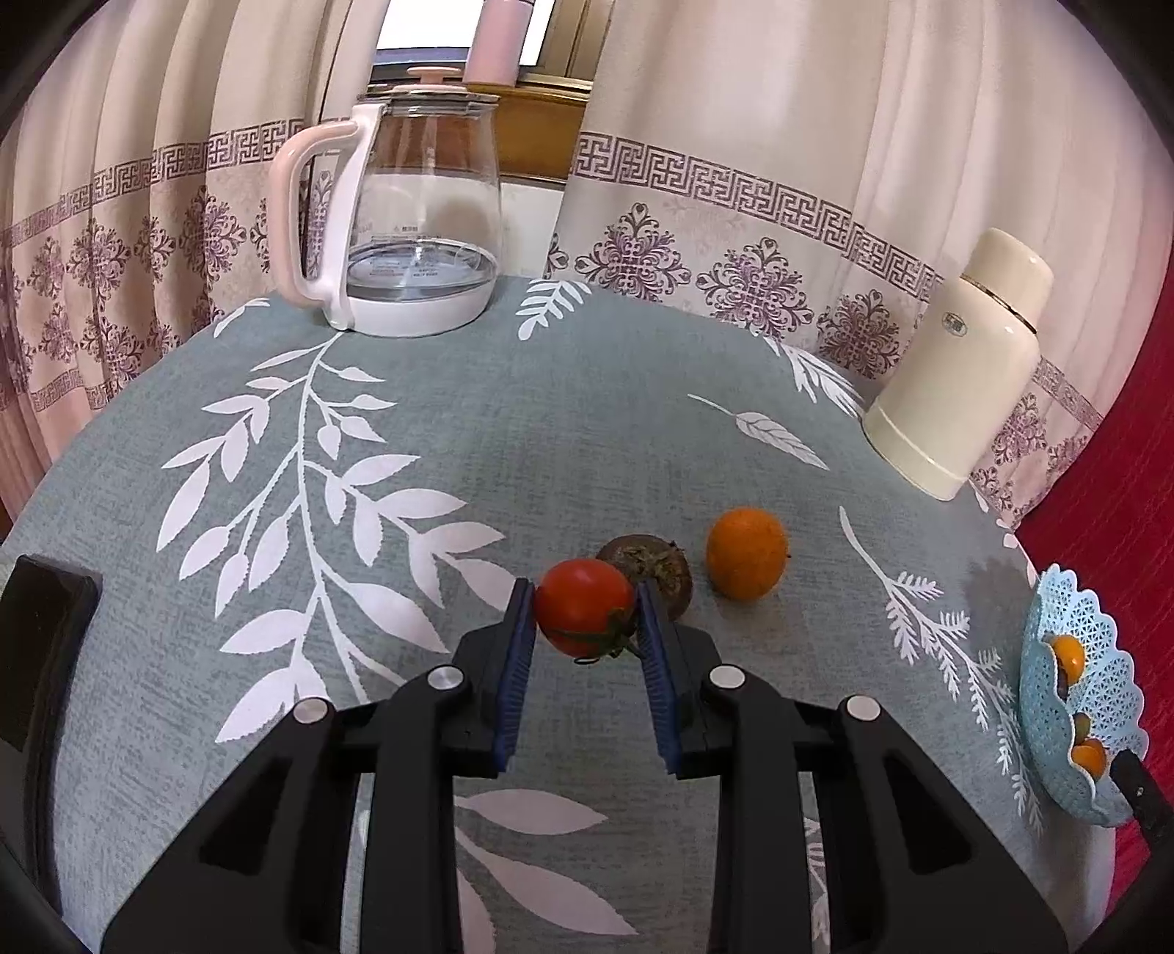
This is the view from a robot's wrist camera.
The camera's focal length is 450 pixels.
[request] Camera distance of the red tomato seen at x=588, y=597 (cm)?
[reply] 11.0cm.
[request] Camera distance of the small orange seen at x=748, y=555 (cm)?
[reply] 17.4cm.
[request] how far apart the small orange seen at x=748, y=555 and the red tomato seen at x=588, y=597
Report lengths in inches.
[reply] 3.6in.
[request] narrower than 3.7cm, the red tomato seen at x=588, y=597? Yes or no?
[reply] Yes.
